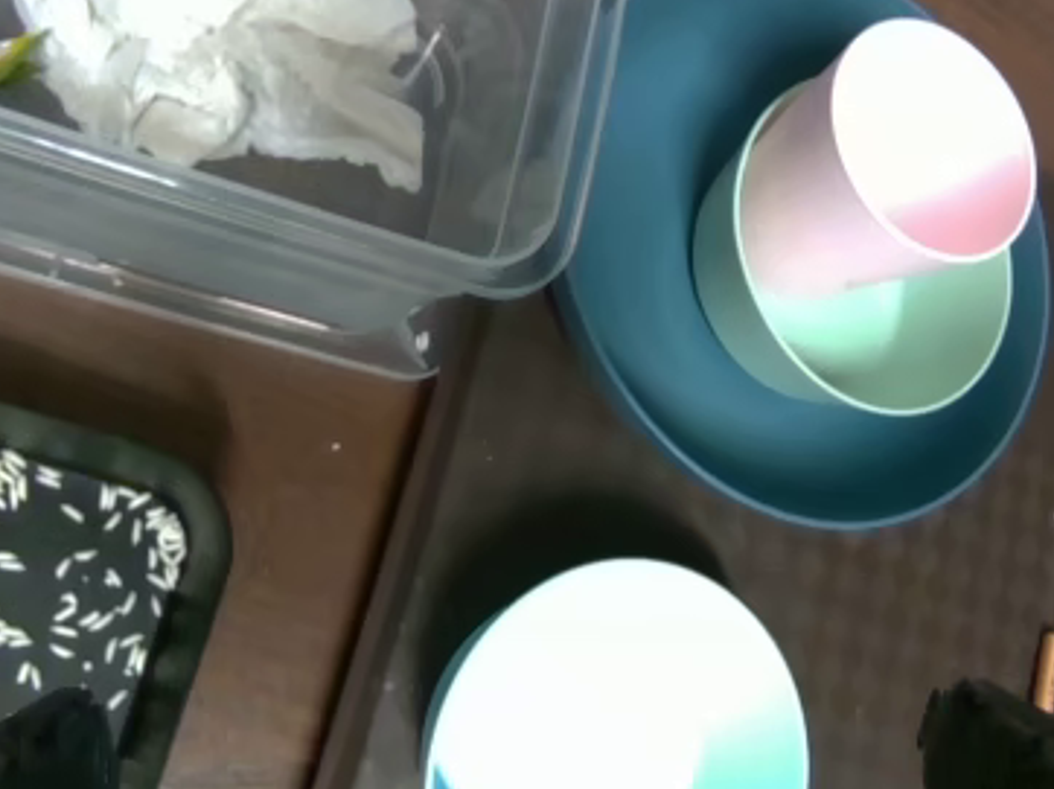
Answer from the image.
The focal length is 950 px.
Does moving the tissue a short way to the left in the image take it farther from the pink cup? Yes.
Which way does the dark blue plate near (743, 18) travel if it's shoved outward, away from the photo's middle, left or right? Right.
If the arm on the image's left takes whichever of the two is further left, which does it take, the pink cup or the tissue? The tissue.
